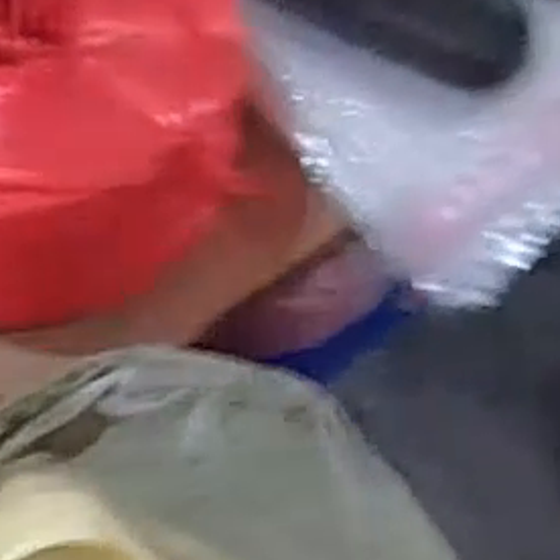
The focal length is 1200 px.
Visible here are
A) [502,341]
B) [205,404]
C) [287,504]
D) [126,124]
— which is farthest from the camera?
[502,341]

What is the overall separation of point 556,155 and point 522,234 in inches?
2.39

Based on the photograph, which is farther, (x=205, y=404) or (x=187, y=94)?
(x=187, y=94)

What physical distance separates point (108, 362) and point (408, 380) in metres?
0.836

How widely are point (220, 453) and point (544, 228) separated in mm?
365

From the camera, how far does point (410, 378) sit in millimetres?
1420

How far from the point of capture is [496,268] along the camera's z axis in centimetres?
82.9

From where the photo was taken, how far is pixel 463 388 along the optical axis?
1.414 meters

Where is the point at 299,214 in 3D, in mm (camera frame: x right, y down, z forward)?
(13, -43, 785)

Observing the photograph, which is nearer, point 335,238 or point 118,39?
point 118,39

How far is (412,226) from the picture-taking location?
2.571 feet

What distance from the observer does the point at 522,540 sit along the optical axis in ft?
4.533

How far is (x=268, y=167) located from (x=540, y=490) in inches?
29.52

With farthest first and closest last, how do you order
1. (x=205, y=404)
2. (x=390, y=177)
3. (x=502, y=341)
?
(x=502, y=341), (x=390, y=177), (x=205, y=404)

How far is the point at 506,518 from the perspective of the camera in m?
1.389

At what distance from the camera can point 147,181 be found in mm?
695

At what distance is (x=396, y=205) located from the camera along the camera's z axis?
78.0cm

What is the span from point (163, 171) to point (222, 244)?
0.332 ft

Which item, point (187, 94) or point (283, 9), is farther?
point (283, 9)

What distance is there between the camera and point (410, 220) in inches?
30.83

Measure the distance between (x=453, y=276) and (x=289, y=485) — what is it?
0.968 feet

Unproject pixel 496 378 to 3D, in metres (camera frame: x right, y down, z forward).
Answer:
(0.258, 0.117, 1.416)

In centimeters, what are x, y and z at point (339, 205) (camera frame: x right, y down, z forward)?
(3.9, -4.8, 78.1)
